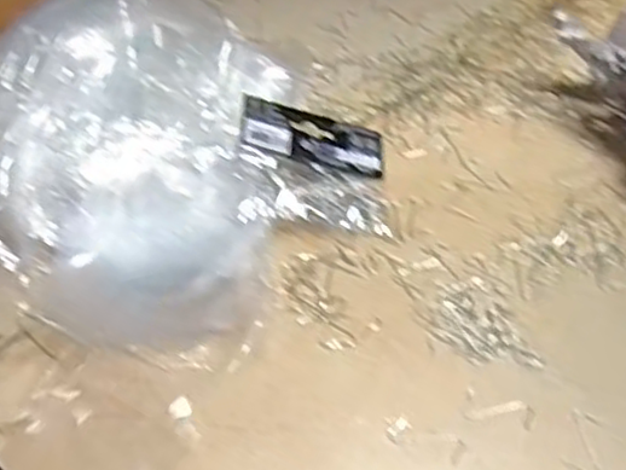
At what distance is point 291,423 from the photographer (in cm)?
40.6

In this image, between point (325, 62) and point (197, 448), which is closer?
point (197, 448)

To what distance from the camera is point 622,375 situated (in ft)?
1.418

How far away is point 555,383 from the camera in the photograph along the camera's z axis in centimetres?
42.7

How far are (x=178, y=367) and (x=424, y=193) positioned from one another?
0.199 meters

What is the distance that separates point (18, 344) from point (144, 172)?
0.129 m

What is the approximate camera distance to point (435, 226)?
20.05 inches

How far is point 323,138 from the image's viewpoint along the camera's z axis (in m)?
0.538

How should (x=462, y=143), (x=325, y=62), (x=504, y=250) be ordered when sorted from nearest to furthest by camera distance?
(x=504, y=250) < (x=462, y=143) < (x=325, y=62)

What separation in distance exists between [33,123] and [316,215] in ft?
0.565

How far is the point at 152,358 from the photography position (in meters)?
0.429

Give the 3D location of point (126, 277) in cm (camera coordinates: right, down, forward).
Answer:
(-10.4, 2.4, 46.3)

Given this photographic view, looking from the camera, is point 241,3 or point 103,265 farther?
point 241,3

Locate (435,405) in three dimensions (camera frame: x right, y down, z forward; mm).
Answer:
(62, 85, 416)

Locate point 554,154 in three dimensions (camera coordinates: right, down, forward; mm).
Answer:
(166, -56, 564)

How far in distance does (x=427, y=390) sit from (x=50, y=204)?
23.0cm

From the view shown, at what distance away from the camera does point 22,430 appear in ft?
1.307

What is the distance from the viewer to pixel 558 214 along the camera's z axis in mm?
519

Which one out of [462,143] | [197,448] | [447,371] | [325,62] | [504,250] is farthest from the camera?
[325,62]

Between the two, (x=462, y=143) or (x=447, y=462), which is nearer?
(x=447, y=462)

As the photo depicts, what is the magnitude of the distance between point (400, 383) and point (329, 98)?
0.829ft

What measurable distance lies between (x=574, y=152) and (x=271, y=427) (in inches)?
11.72

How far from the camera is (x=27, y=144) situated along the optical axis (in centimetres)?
46.6
